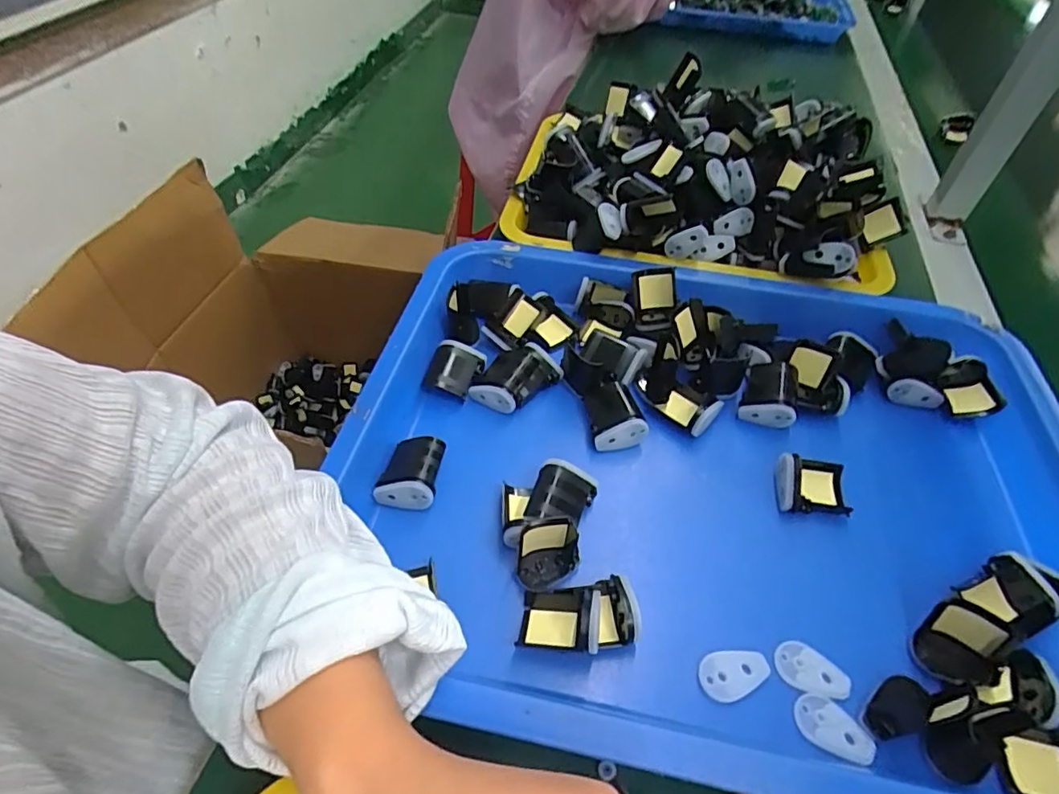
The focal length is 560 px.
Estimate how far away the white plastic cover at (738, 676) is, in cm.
27.9
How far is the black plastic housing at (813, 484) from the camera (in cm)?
34.4
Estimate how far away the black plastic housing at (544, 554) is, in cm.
30.2
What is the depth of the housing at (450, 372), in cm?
40.1
